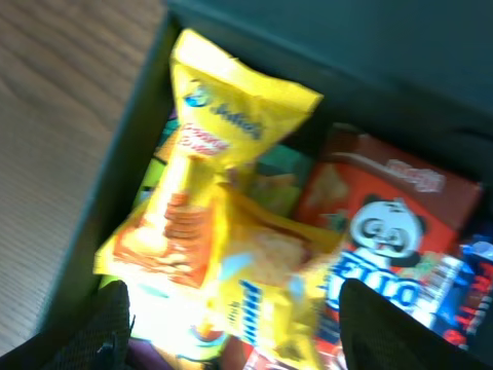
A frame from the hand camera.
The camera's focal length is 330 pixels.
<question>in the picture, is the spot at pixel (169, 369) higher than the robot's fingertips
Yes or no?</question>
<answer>No</answer>
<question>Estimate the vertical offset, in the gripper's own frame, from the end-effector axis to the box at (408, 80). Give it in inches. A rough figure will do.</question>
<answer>2 inches up</answer>
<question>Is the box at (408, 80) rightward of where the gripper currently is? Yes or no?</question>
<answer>Yes</answer>
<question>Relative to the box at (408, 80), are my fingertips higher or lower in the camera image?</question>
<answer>Lower</answer>
